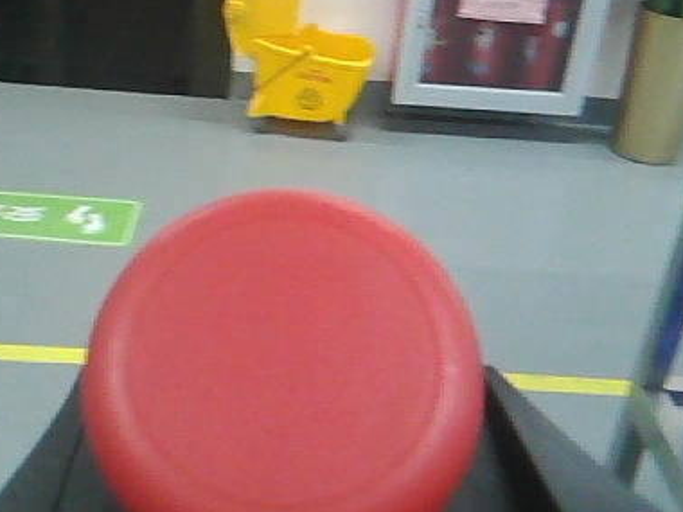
Q: What is the depth value of the point at column 448, row 491?
A: Roughly 0.09 m.
Q: What is the depth value of the point at column 484, row 194?
A: Roughly 2.88 m.
Q: What is the depth value of the point at column 468, row 223?
A: Roughly 2.68 m.
Q: What is the depth value of the point at column 31, row 157?
A: Roughly 2.77 m.
Q: What is the depth value of the point at column 344, row 171?
A: Roughly 2.92 m.
Q: What is the depth value of the point at column 417, row 450?
A: Roughly 0.08 m.
